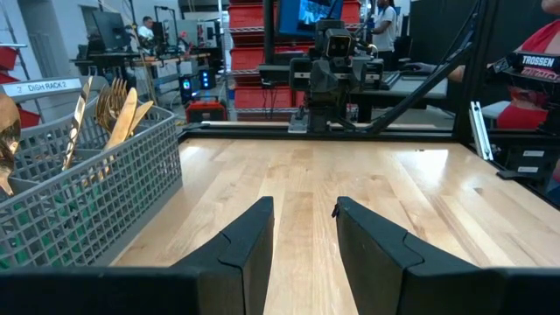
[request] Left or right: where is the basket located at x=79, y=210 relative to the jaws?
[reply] Left.
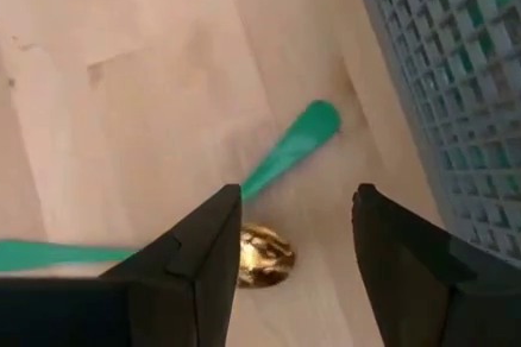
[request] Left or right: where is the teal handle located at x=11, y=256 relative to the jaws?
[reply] Left.
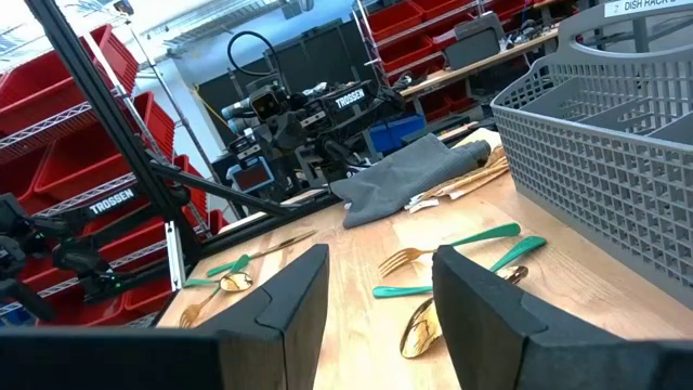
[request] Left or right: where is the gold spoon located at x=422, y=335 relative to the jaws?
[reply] Right.
